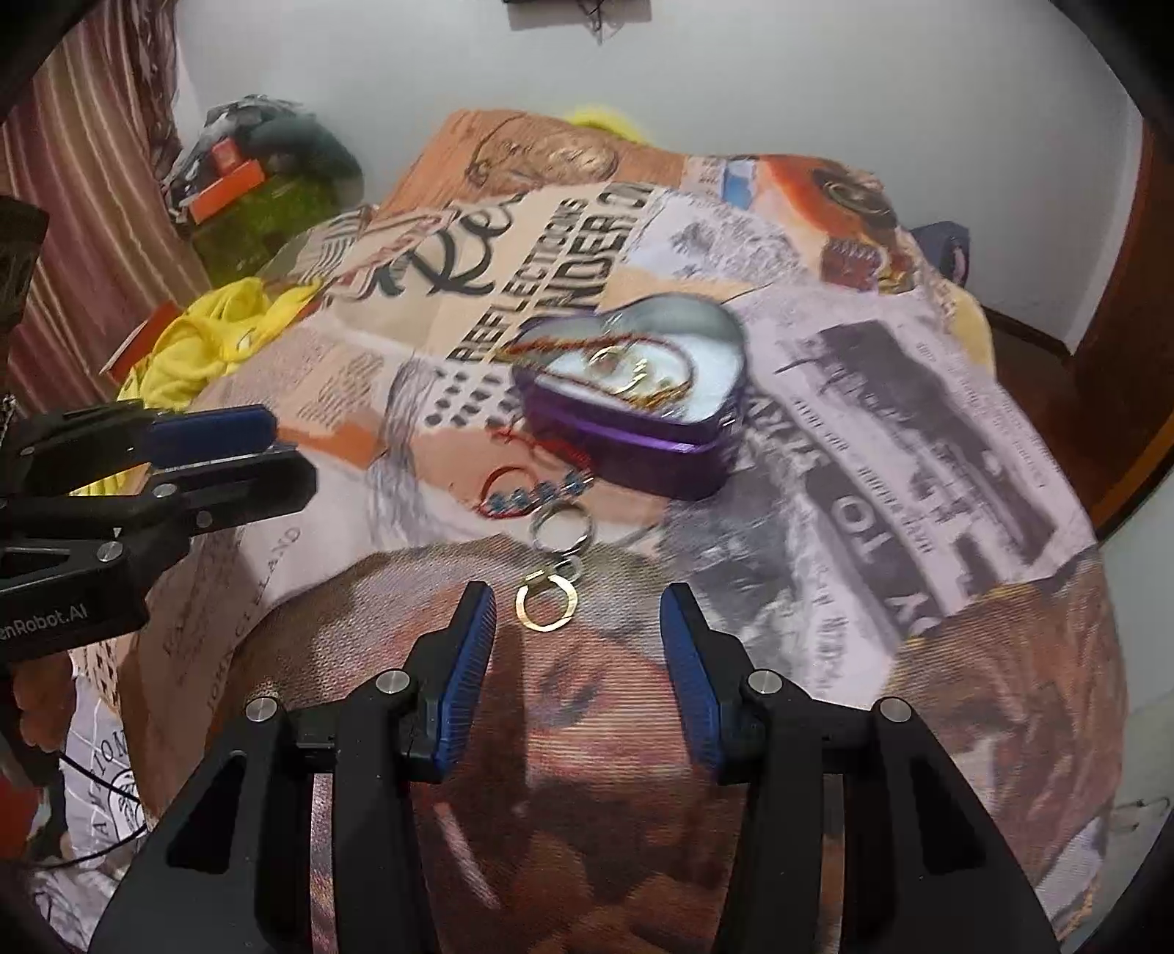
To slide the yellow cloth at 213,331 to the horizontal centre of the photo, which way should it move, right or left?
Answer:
right
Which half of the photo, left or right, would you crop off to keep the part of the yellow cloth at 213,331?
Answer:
right
